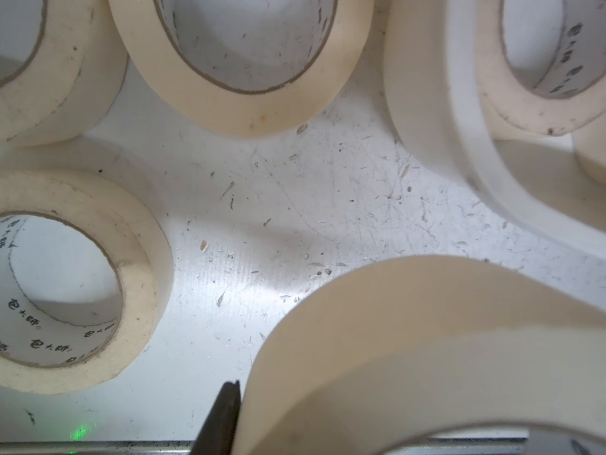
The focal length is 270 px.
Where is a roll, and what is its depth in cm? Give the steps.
Position in the image: (2, 332)
Edge pixels: (38, 170), (38, 392)
Apparent span = 392 − 170 = 222 px
Actual span ≈ 11.5 cm
Depth = focal length × actual span / apparent span = 270 × 11.5 / 222 = 14.0 cm
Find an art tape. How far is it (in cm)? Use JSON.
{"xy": [48, 102], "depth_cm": 11.8}
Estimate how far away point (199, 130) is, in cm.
16.1
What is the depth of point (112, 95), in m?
0.144
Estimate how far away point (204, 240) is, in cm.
17.8
